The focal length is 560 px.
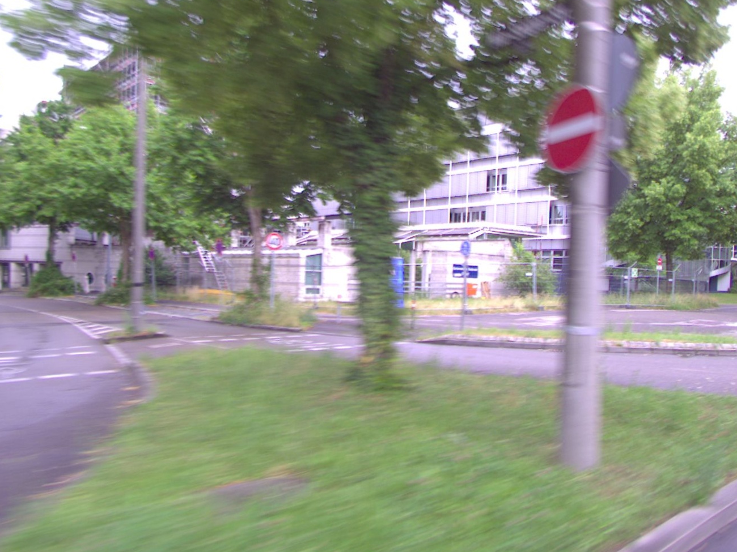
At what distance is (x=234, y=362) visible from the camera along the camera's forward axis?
8365mm

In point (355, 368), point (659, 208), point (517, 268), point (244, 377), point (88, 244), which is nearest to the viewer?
point (355, 368)

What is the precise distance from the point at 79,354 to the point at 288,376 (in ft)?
22.1

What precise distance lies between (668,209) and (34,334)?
29824 millimetres

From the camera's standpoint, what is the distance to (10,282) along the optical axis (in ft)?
166

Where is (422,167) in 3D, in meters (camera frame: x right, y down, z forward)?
(0.89, -1.71, 9.27)

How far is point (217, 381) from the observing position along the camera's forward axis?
6991mm

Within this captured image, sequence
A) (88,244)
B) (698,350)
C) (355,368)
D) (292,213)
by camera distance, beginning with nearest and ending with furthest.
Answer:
(355,368) < (698,350) < (292,213) < (88,244)

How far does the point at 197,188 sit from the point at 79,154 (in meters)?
12.1

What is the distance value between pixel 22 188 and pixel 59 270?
800 inches

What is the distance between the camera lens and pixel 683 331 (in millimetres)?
14913

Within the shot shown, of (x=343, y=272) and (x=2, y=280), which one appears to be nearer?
(x=343, y=272)

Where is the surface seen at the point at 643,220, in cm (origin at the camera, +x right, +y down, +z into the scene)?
(1538, -299, 3093)

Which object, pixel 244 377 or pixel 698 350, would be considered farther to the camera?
pixel 698 350

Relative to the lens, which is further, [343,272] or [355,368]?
[343,272]

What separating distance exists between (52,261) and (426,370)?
4147 cm

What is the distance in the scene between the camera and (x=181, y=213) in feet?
114

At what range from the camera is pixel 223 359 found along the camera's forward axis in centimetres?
924

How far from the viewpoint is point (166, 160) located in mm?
18578

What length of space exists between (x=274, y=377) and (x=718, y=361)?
949cm

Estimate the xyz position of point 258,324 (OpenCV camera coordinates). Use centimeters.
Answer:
(-361, 156, 1877)

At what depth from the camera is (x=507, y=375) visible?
25.1 ft

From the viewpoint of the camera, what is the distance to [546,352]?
12197 mm
